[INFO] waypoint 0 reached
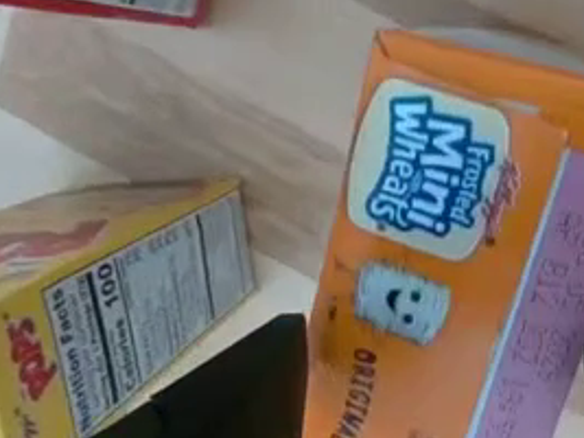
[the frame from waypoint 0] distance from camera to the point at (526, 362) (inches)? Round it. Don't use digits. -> Four inches
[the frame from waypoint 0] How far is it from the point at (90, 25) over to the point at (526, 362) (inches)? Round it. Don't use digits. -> Eight inches
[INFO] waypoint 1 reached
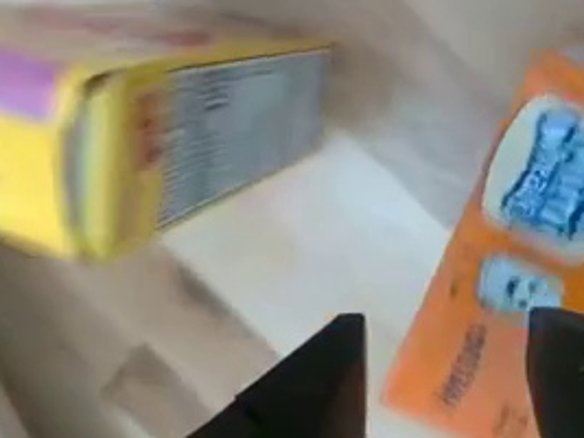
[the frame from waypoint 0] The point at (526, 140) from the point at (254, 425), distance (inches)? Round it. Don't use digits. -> Two inches
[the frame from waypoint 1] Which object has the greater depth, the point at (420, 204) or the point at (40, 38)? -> The point at (420, 204)
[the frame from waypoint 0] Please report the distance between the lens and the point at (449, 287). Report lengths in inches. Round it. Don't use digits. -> Four inches
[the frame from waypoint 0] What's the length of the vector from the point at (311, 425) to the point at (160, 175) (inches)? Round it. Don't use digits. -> Six inches
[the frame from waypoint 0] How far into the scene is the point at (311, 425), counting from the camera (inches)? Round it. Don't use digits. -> Four inches
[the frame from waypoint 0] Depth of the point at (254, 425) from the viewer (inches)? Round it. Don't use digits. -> Three inches
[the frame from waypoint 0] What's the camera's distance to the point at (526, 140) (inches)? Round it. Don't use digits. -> Four inches
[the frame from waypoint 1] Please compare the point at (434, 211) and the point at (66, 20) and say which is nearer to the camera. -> The point at (66, 20)
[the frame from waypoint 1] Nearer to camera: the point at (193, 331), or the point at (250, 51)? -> The point at (250, 51)
